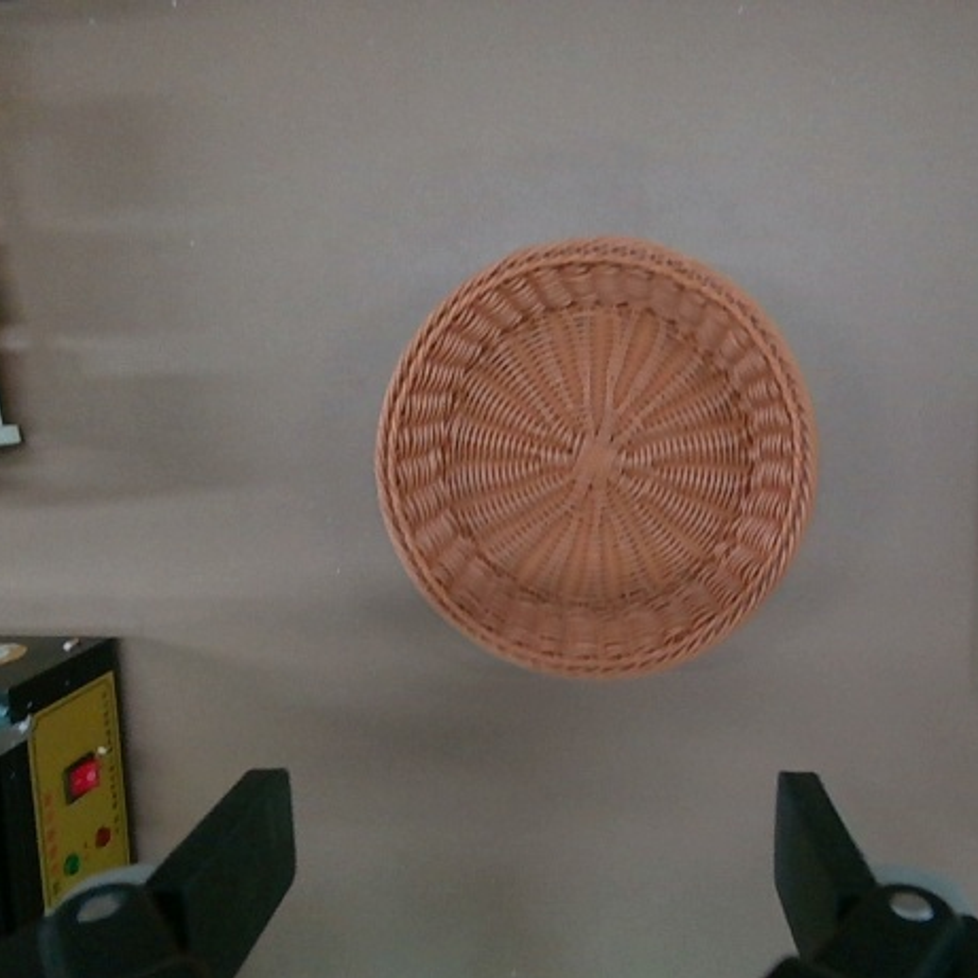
How far laterally do the gripper fingers have to travel to be aligned with the basket @ (597, 457)?

Right by 0.011 meters

How far forward, along the gripper's axis, is the basket @ (597, 457) from the tips of the jaws?
A. 0.690 meters B. 0.435 meters C. 1.739 meters D. 1.095 meters

B. 0.435 meters

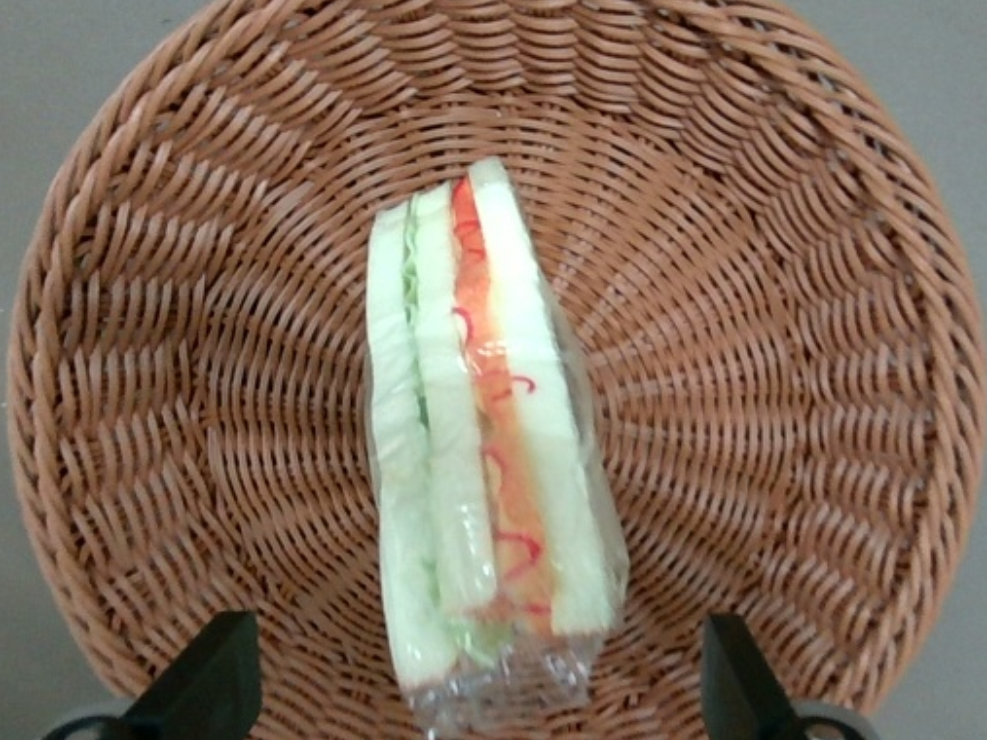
How far laterally do the gripper fingers have to travel to be aligned with the basket @ (789, 357)?
A. right by 0.098 meters B. left by 0.098 meters

A. right by 0.098 meters

How far forward, along the gripper's axis, is the basket @ (789, 357) from the tips of the jaws?
A. 0.107 meters B. 0.160 meters

A. 0.107 meters

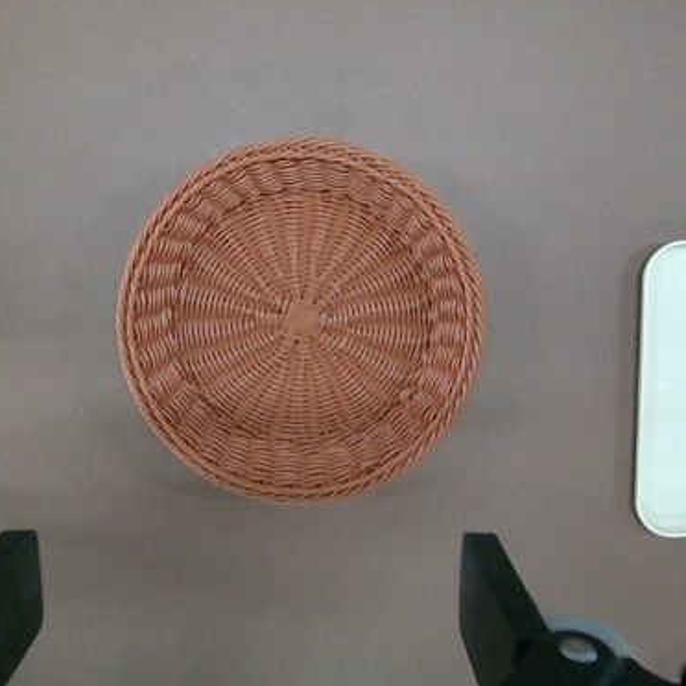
How far laterally do the gripper fingers have to travel to be aligned with the bare basket @ (301, 318)?

Right by 0.008 meters

How far forward, along the gripper's axis, is the bare basket @ (301, 318) from the tips of the jaws?
A. 0.920 meters B. 0.449 meters C. 1.885 meters D. 0.219 meters

B. 0.449 meters

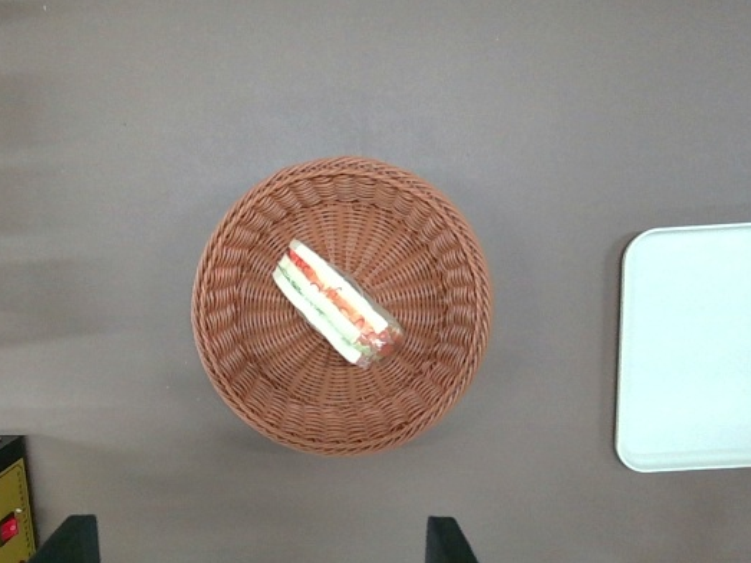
How far laterally do the gripper fingers have to travel to be aligned with the sandwich @ (339, 302)?
A. right by 0.042 meters B. left by 0.042 meters

A. right by 0.042 meters

How far forward, along the gripper's axis, is the sandwich @ (339, 302) from the tips of the jaws?
A. 0.344 meters B. 0.563 meters C. 0.922 meters

A. 0.344 meters

